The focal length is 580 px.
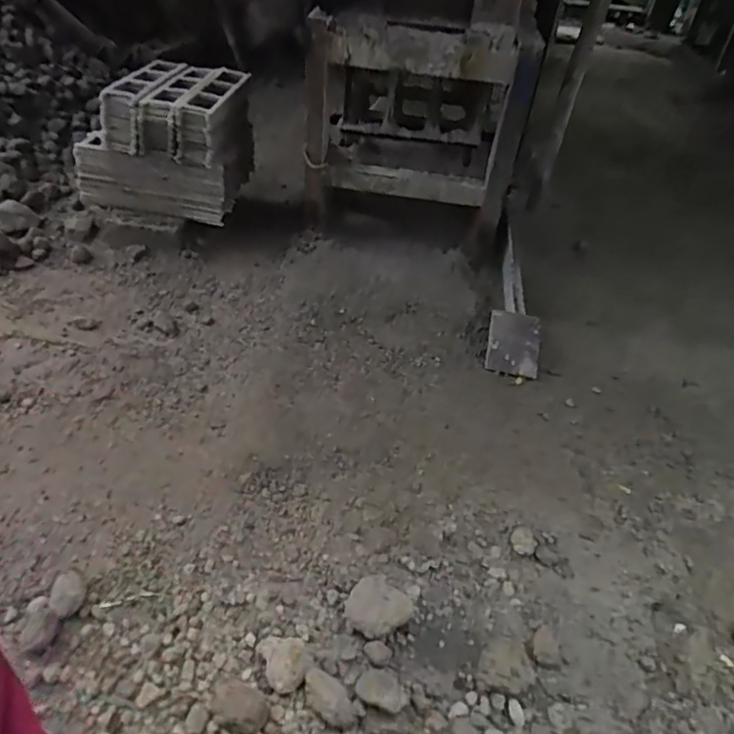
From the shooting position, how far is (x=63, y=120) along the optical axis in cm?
200.9

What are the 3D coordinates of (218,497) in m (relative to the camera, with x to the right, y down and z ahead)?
(-0.265, 0.232, 1.029)

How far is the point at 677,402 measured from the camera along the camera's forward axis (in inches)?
52.18

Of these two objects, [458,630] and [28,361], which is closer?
[458,630]

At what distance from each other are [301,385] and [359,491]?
0.273 meters

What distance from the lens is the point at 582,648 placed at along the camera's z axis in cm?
89.3

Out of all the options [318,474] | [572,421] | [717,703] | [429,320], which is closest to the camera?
[717,703]

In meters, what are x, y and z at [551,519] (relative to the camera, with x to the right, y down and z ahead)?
(0.333, 0.276, 1.061)

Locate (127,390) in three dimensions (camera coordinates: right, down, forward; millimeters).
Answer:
(-512, 51, 1222)

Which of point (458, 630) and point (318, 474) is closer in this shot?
point (458, 630)

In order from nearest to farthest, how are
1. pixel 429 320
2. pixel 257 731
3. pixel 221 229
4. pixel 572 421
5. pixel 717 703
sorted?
pixel 257 731 → pixel 717 703 → pixel 572 421 → pixel 429 320 → pixel 221 229

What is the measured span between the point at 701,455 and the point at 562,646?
0.554 metres

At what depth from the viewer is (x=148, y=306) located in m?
1.441

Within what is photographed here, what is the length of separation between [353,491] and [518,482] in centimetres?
31.5

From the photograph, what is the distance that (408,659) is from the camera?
0.870 meters

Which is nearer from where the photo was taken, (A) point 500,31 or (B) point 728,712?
(B) point 728,712

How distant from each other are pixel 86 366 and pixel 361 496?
689 mm

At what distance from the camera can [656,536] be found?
1065 mm

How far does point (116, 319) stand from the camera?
54.84 inches

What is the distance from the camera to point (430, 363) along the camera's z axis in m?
1.325

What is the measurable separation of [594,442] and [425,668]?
596 mm

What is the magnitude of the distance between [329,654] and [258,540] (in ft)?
0.723

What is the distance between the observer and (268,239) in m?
1.664
